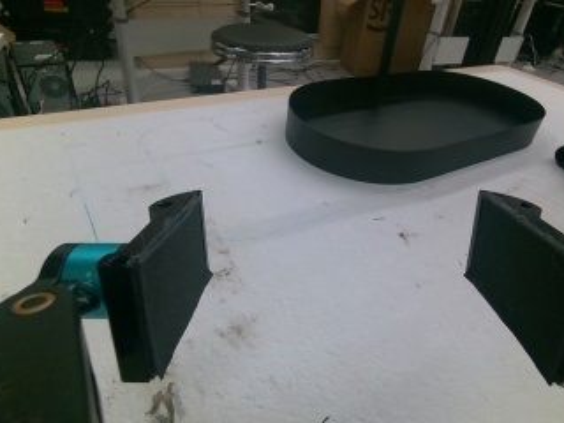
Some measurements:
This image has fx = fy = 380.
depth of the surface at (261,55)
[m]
approximately 1.069m

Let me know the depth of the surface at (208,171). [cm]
approximately 30.2cm

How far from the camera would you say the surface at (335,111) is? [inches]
approximately 16.2in

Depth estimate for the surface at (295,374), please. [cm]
approximately 16.9cm

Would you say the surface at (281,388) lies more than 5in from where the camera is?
yes

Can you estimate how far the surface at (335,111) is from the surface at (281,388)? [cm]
approximately 31.3cm

